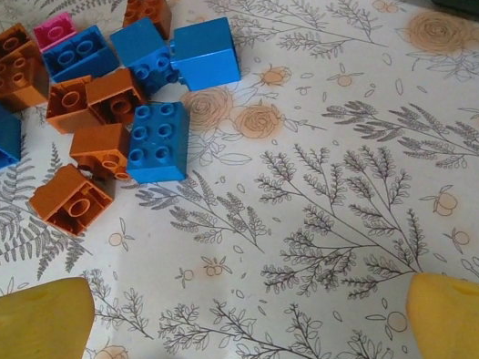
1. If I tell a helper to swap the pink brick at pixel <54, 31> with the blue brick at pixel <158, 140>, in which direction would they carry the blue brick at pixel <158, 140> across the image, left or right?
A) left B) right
A) left
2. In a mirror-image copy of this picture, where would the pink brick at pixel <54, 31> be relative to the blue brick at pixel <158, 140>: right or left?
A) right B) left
A) right
